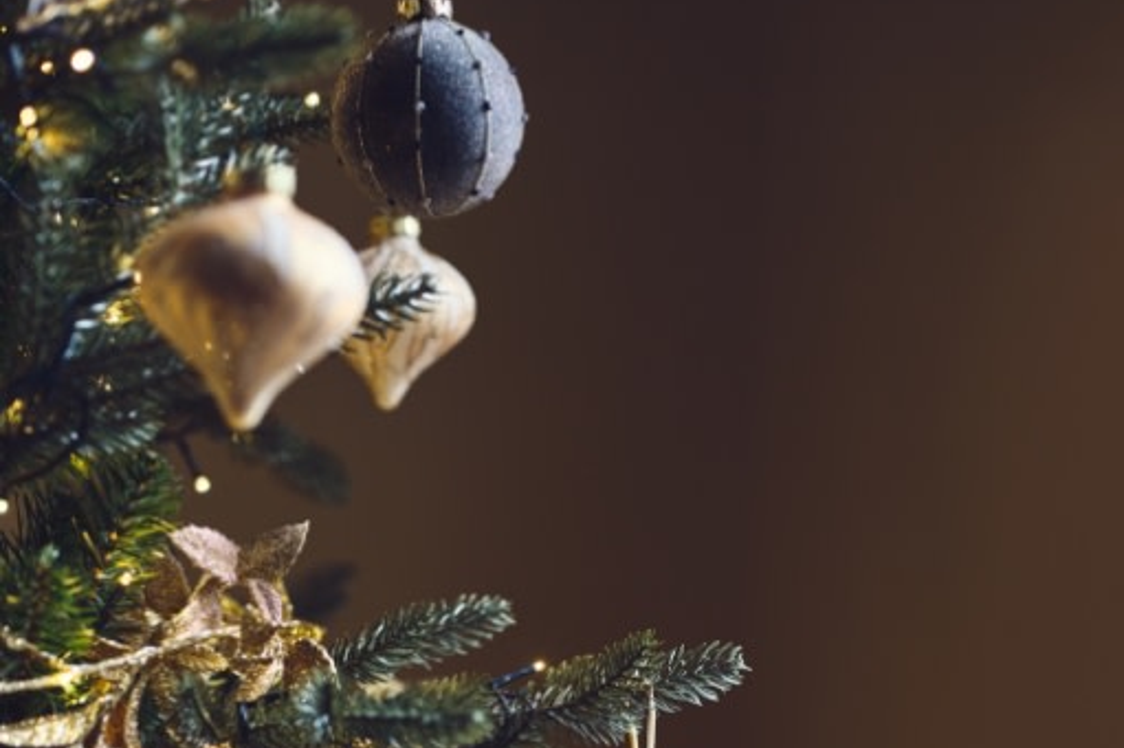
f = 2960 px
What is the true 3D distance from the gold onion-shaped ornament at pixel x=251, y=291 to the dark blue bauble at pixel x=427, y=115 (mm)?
Around 245 mm.

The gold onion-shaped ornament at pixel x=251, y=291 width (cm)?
8.3 cm, roughly.

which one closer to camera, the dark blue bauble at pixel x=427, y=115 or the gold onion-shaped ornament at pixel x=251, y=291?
It looks like the gold onion-shaped ornament is nearer.

